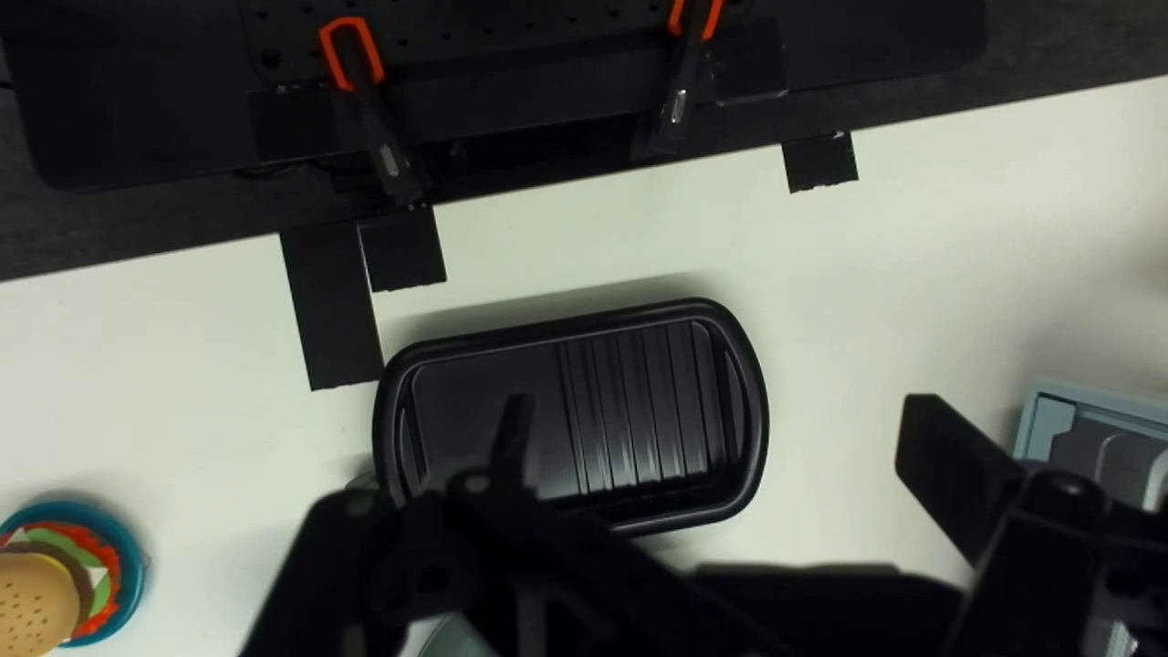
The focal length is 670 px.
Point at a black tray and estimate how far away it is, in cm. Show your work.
Location: (642, 375)
Edge pixels: (376, 463), (765, 400)
Size in the image = sqrt((765 - 376)^2 + (463 - 400)^2) = 394 px
Actual size ≈ 26.0 cm
Depth = focal length * actual size / size in the image = 670 * 26.0 / 394 = 44.2 cm
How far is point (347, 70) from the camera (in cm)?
40.9
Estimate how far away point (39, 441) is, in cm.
44.6
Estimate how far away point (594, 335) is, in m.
0.452
